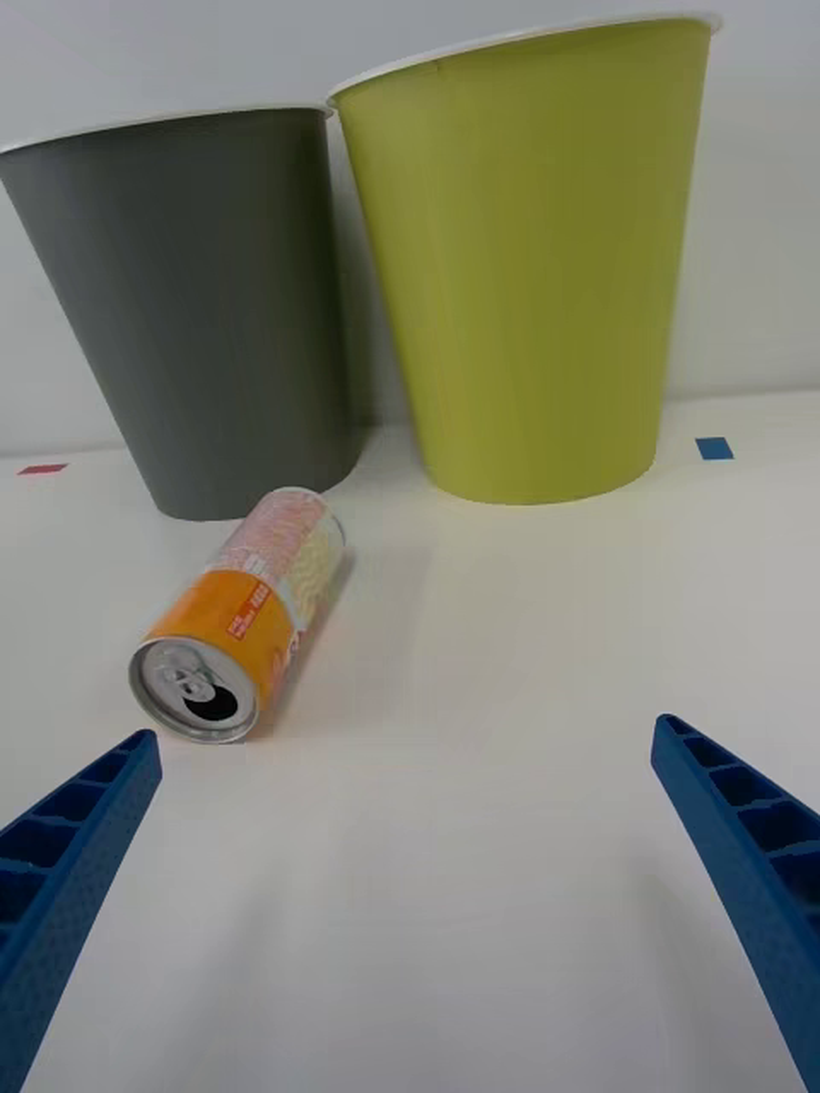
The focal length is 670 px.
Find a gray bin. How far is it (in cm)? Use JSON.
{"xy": [205, 309], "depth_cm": 37.8}
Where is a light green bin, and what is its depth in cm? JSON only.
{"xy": [532, 262], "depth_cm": 32.9}
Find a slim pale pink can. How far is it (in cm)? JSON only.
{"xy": [245, 613], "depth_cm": 25.6}
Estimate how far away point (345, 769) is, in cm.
24.3
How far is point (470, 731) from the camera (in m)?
0.251
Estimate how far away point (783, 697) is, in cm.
24.2
